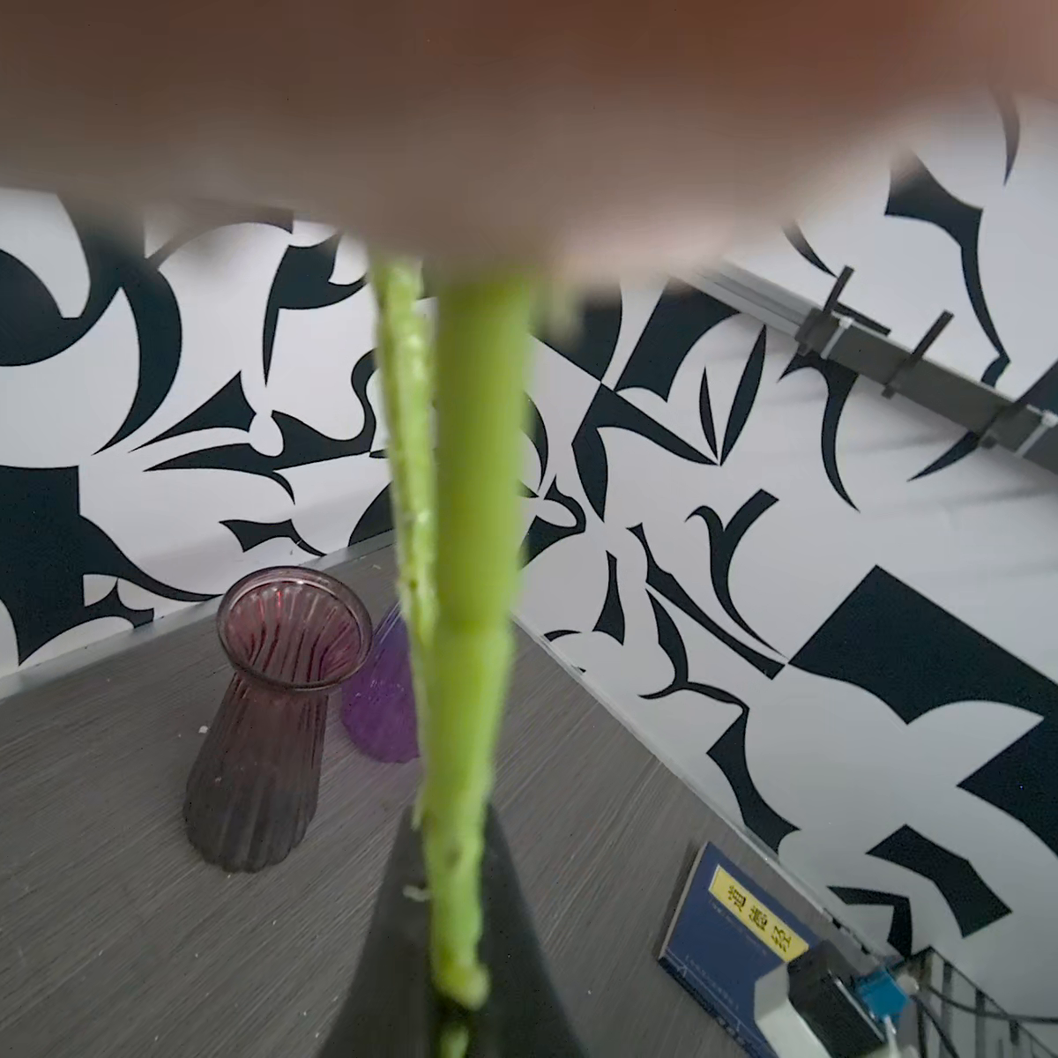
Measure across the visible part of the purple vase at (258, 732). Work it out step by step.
Actual size ~ 22.9 cm
Edge pixels: (215, 863), (313, 570)
Apparent size = sqrt((313 - 215)**2 + (863 - 570)**2) = 309 px
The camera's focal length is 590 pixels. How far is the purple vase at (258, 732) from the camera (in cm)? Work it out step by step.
Distance = focal length * actual size / apparent size = 590 * 22.9 / 309 = 43.7 cm
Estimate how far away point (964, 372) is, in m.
0.49
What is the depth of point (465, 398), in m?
0.06
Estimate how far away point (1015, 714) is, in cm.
51.9
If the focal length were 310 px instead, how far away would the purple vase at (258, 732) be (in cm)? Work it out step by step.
Distance = focal length * actual size / apparent size = 310 * 22.9 / 309 = 23.0 cm
